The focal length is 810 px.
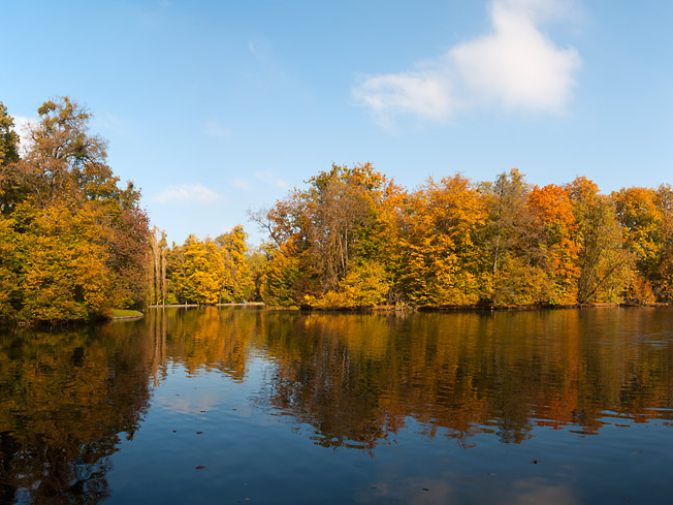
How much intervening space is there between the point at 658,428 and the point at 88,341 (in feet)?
74.5

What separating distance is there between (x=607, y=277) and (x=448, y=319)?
28579mm

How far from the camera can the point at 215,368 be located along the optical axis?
63.5ft

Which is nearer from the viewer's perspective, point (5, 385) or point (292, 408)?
point (292, 408)

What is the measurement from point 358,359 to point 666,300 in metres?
61.6

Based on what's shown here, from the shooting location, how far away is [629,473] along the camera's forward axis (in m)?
8.23

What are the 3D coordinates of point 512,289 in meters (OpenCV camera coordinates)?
(13.28, 2.79, 60.20)

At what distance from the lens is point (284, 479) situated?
8.35 m

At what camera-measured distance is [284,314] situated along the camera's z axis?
182ft

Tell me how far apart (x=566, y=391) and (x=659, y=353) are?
8170 millimetres

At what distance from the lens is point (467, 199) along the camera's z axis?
58627 mm

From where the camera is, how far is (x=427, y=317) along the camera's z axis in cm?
4704

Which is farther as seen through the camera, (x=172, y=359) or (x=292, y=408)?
(x=172, y=359)

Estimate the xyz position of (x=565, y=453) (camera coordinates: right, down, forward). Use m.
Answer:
(2.63, 2.30, 9.16)

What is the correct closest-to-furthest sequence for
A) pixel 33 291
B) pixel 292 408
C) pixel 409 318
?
pixel 292 408 < pixel 33 291 < pixel 409 318

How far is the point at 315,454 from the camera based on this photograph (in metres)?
9.45

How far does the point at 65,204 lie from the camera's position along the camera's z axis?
41109 mm

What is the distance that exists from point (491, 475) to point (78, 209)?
3700 centimetres

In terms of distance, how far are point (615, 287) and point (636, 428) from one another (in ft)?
199

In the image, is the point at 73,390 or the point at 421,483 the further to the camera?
the point at 73,390

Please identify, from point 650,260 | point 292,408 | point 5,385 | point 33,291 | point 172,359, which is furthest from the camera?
point 650,260

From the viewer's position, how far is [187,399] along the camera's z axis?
14130 millimetres

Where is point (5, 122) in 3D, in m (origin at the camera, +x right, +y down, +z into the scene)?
(-17.13, -6.76, 42.50)
